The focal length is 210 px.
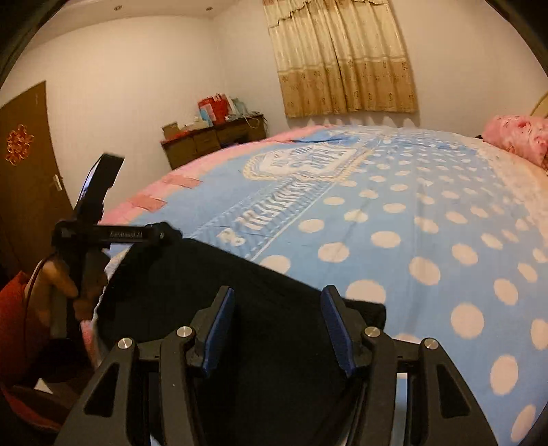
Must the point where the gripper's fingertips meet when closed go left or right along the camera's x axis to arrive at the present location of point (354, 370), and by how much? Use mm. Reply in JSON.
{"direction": "right", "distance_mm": 26}

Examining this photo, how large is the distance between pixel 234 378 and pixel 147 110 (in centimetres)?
263.6

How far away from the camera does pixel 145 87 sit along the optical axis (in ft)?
5.282

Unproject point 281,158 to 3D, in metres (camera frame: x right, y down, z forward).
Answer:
(0.015, -0.219, 0.570)

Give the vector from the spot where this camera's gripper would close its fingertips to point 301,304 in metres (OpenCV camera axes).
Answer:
(0.016, 0.010, 0.007)

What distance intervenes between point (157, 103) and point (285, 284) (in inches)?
105.29

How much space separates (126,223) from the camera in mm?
424

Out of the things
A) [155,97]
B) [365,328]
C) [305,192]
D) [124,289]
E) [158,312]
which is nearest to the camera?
[365,328]

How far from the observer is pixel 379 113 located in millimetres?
1746

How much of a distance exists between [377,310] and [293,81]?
8.518ft

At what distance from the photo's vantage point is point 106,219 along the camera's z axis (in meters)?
0.495

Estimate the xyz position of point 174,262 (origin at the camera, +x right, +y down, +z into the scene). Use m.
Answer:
(-0.109, 0.028, 0.206)

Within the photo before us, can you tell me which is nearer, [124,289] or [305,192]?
[124,289]

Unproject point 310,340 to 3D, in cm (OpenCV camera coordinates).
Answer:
(2.1, 6.3, 11.6)

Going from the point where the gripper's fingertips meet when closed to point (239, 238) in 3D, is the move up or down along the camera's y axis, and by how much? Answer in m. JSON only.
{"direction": "up", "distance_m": 0.033}

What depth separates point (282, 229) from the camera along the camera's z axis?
256 mm

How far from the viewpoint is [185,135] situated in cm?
175.5

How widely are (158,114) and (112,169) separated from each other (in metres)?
2.448

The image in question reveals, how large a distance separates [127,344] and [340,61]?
249.1 centimetres

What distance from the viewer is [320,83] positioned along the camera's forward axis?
71.51 inches

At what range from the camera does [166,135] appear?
196.7 centimetres

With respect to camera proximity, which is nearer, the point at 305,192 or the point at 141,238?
the point at 141,238

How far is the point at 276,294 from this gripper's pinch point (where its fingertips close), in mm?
19

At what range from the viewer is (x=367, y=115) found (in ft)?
5.999

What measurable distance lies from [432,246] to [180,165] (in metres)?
2.341

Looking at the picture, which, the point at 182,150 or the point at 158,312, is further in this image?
the point at 182,150

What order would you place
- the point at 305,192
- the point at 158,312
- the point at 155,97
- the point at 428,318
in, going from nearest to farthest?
the point at 428,318, the point at 158,312, the point at 305,192, the point at 155,97
